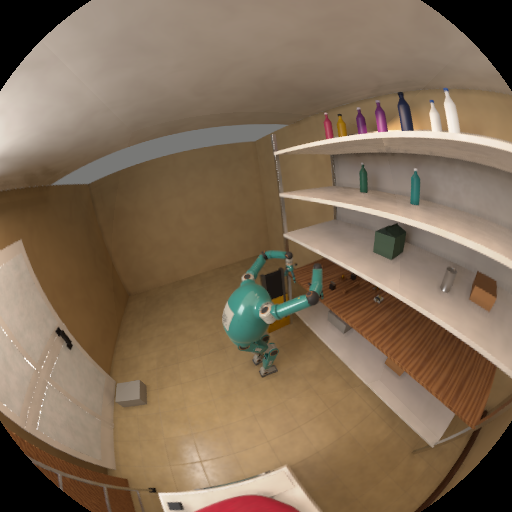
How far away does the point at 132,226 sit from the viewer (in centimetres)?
313.6

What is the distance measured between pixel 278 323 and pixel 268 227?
2.570m

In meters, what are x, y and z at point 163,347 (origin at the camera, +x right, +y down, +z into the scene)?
(-1.347, 1.332, 2.209)

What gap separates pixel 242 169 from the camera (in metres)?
3.656

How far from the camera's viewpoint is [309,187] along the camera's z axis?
8.249 feet

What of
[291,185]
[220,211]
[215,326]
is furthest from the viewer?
[220,211]

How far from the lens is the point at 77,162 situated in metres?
1.205

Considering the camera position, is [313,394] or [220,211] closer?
[313,394]

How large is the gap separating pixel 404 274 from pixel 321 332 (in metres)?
1.129

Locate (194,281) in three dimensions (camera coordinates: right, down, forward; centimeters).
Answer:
(-134.0, 55.6, 382.3)

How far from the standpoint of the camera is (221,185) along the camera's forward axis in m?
3.614

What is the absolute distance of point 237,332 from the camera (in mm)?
1280

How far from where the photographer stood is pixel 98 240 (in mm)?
2675

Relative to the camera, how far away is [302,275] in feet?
6.322

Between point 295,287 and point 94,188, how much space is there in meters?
4.428

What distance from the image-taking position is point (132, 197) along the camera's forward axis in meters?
2.945

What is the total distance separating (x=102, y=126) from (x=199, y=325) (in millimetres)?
2779

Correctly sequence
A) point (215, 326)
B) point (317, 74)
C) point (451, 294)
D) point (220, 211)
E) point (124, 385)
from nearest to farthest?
point (451, 294) → point (317, 74) → point (124, 385) → point (215, 326) → point (220, 211)

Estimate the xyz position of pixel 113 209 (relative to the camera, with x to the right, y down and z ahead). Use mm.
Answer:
(-2875, -938, 2840)

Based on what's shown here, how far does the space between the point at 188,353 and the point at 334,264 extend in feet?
7.189

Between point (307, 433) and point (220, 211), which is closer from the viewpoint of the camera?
point (307, 433)

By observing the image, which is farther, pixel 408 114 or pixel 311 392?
pixel 311 392

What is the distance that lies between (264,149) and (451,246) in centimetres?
348.3
